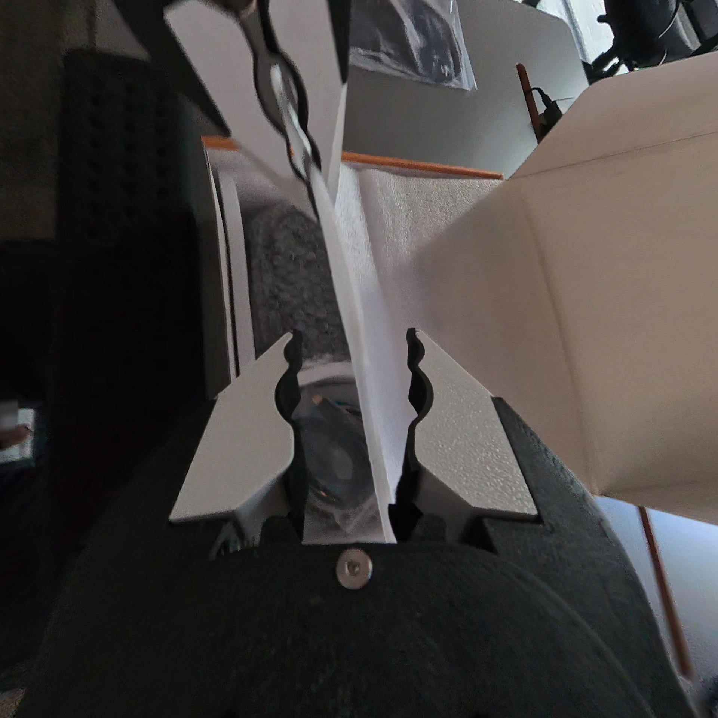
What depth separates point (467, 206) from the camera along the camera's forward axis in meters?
0.295

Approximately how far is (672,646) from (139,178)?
770 millimetres

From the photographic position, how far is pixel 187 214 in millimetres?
271

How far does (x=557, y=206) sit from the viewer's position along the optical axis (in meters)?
0.305

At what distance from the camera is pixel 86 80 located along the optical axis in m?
0.267

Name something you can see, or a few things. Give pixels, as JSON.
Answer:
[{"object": "white foam sheet", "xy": [373, 373]}]

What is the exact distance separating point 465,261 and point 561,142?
0.471 feet

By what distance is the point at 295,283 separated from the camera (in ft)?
0.782

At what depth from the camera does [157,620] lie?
0.044 m

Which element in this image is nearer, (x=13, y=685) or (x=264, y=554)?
(x=264, y=554)

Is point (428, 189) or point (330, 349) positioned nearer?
point (330, 349)

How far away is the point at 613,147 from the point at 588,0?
127.07 inches

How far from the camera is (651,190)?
0.297 metres

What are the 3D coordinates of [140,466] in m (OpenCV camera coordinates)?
(-0.161, 0.079, 0.222)

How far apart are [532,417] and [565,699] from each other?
26.9 cm

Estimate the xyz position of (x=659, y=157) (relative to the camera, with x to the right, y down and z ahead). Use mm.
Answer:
(300, -201, 301)

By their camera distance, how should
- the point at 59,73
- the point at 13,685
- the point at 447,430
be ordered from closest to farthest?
the point at 447,430 → the point at 13,685 → the point at 59,73

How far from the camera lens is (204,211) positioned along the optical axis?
0.293 meters
